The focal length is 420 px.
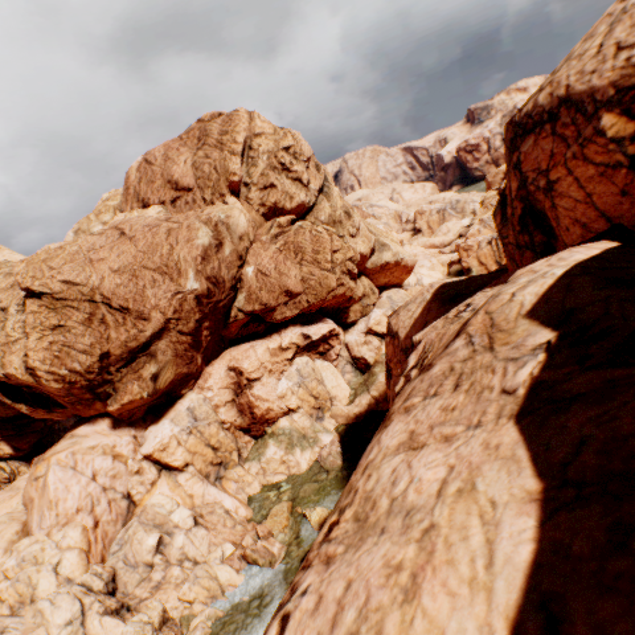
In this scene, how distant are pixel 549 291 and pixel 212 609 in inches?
1043

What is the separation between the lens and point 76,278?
31813 millimetres

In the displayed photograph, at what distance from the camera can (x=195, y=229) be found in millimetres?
35633

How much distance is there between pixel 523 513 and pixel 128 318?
3195 centimetres

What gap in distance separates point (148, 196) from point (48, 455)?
88.9ft

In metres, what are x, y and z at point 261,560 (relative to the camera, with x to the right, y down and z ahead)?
(-3.85, 16.29, 28.30)

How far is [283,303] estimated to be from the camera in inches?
1675

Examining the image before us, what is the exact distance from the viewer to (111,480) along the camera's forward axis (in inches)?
1266

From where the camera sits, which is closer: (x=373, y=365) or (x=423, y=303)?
(x=423, y=303)

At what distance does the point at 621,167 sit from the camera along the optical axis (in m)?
11.6

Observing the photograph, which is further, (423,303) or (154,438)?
(154,438)

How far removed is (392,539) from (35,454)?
237ft

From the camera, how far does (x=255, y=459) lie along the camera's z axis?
128 ft

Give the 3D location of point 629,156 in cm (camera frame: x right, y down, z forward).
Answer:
(800, -416, 1141)

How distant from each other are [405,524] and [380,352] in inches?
1578

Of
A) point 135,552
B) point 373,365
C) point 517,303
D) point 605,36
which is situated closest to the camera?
point 517,303

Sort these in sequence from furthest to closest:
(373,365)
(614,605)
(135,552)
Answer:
(373,365) → (135,552) → (614,605)

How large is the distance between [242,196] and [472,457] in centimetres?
4209

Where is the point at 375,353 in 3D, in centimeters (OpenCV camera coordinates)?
(621, 399, 4712)

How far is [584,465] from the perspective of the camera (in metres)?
6.02

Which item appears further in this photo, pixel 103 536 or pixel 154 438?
pixel 154 438

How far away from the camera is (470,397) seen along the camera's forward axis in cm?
876

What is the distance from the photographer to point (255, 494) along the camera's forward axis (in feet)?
121
